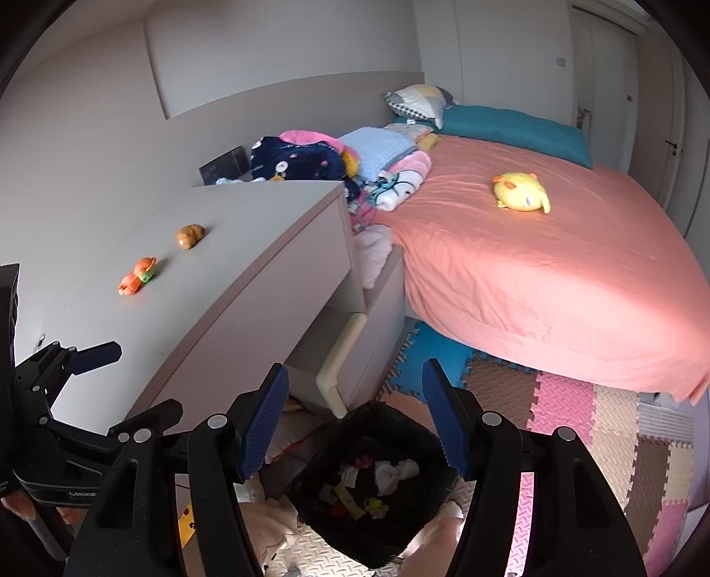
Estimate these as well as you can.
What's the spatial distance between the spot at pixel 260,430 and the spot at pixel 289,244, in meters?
Estimated: 0.293 m.
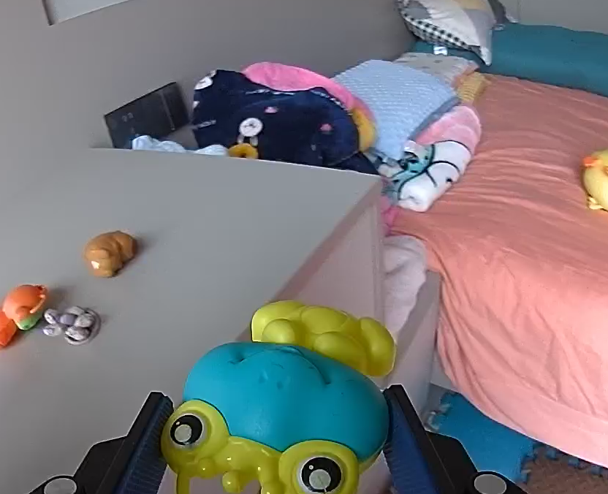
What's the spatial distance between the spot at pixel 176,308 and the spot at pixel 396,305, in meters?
Estimated: 0.457 m.
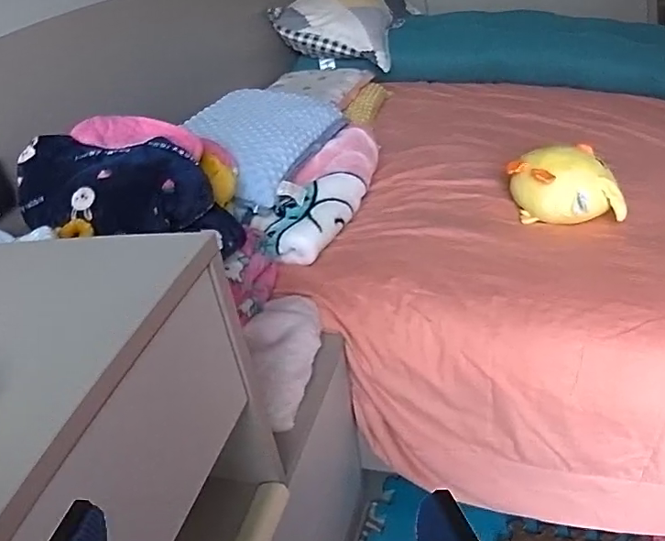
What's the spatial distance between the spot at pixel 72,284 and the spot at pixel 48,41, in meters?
Estimated: 0.665 m.
